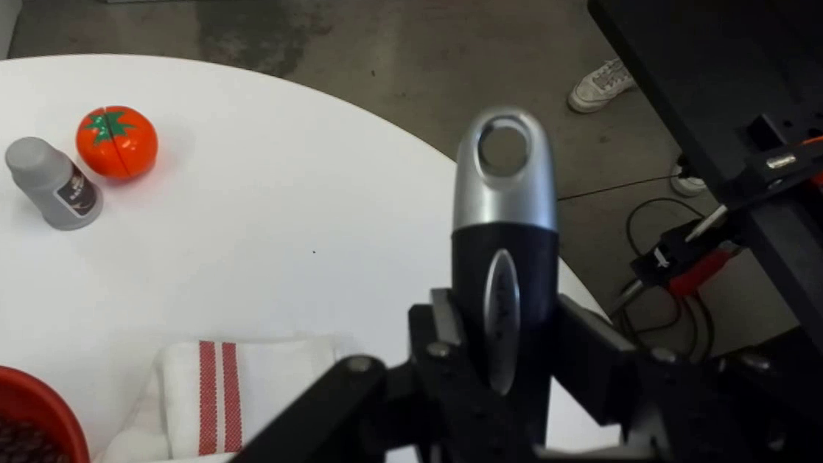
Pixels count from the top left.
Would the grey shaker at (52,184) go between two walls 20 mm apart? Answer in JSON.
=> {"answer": false}
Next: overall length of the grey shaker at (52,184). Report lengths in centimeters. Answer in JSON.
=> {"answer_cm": 7.7}
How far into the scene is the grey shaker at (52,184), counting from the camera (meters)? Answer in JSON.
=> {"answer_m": 0.382}
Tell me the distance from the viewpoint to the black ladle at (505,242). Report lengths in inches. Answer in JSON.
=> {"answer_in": 5.8}
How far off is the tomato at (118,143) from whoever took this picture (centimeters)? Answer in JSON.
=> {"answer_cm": 41.5}
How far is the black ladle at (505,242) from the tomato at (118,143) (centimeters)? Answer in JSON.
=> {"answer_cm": 37.3}
